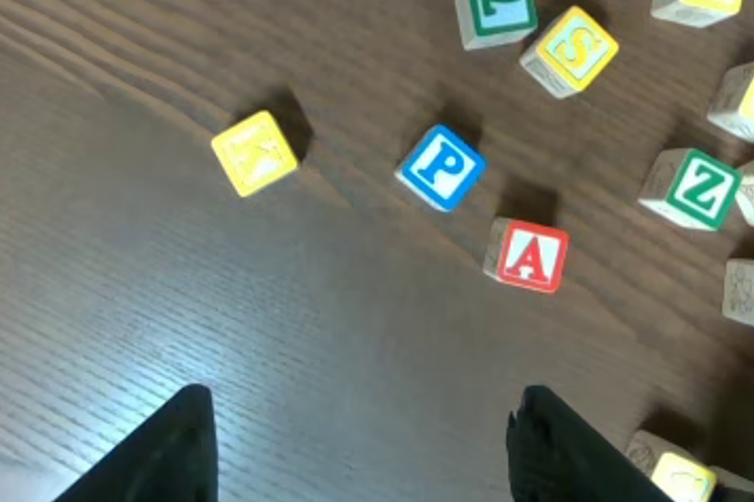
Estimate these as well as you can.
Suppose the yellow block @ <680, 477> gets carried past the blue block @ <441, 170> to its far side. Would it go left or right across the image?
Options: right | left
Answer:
left
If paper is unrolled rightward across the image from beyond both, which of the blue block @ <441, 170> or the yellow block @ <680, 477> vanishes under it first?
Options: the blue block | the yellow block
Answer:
the blue block
